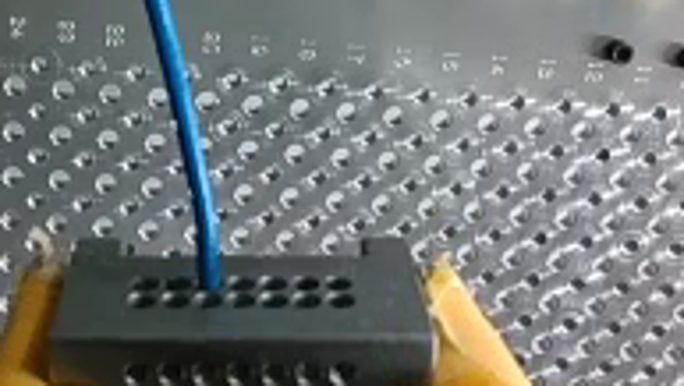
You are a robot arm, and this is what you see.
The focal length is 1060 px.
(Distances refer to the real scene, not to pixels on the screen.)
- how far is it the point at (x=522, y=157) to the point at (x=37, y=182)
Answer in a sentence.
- A straight line from the point at (x=522, y=157) to the point at (x=37, y=182) would be 20.8 cm long.
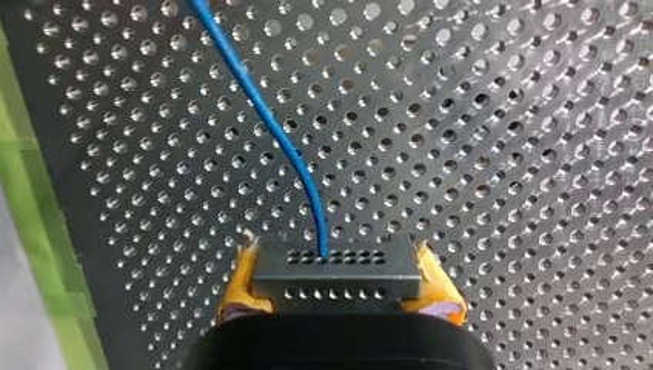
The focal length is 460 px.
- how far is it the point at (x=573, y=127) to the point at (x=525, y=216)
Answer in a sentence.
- A straight line from the point at (x=573, y=127) to the point at (x=525, y=216) would be 6.5 cm long.
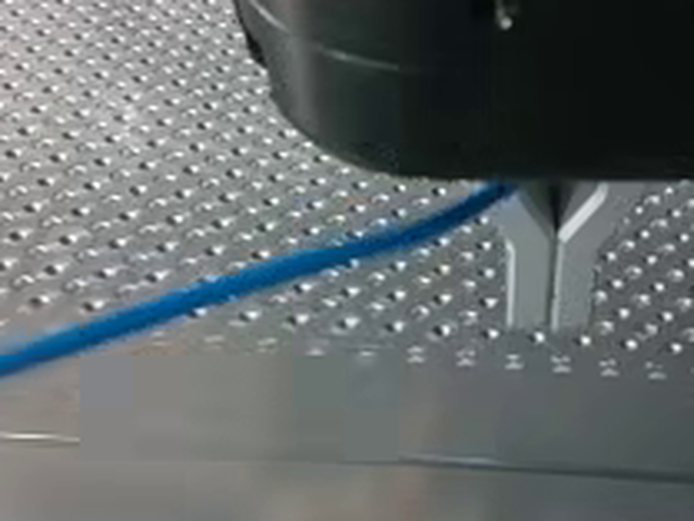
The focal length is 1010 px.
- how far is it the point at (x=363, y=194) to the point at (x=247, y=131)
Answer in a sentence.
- A straight line from the point at (x=363, y=194) to the point at (x=247, y=131) would be 7.8 cm long.
